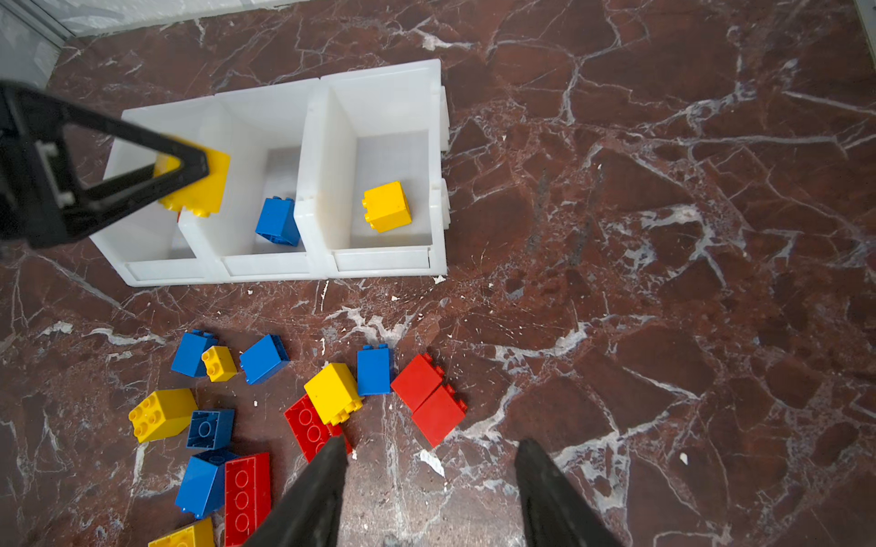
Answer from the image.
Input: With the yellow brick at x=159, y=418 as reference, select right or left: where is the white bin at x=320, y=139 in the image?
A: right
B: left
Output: A
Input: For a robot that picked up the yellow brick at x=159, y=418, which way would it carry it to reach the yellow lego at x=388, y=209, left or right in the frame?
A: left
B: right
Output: B
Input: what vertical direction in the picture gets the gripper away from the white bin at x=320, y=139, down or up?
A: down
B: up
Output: A
